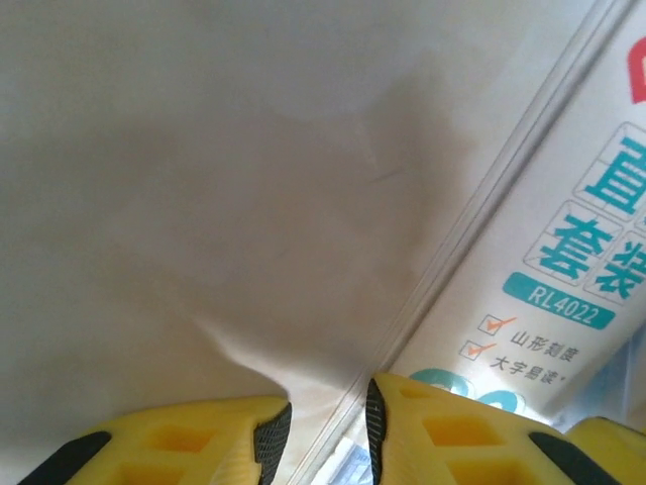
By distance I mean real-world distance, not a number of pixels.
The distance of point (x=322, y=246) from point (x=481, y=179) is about 31 mm.
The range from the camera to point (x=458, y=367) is 88 mm.
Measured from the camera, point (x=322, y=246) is 68 mm away.
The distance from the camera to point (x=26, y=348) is 61 mm.
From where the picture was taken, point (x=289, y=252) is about 67 mm away.
